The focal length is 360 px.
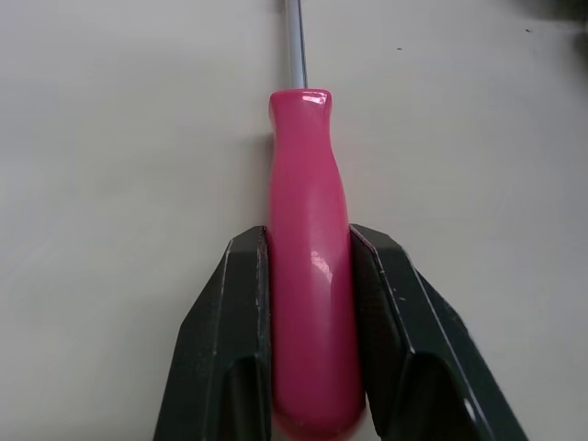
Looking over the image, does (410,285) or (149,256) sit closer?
(410,285)

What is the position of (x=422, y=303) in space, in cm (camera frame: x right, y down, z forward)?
(2.2, 1.5, 6.3)

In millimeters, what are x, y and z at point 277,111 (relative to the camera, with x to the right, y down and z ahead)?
(-5, -31, 105)

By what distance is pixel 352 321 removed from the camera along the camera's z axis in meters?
0.076

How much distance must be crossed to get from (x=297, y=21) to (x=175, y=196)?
7.8cm

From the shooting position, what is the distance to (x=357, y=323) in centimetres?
7.8

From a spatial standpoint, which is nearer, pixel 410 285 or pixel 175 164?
pixel 410 285

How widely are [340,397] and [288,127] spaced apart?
0.227 ft

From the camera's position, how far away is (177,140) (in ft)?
0.384

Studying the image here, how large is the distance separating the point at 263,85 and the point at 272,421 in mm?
101

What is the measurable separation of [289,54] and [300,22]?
0.055ft

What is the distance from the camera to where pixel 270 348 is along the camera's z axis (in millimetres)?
71

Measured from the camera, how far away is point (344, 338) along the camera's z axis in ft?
0.241

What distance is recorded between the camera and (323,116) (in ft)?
0.341

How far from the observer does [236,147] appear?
0.115 meters

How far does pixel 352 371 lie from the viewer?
2.82 inches

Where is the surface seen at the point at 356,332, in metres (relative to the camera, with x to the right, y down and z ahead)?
(0.013, 0.024, 0.076)

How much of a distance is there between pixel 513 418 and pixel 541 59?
14.1 cm

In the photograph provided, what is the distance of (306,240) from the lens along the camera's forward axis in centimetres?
8.2

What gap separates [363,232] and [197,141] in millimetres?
63

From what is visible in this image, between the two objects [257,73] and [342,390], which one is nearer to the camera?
[342,390]
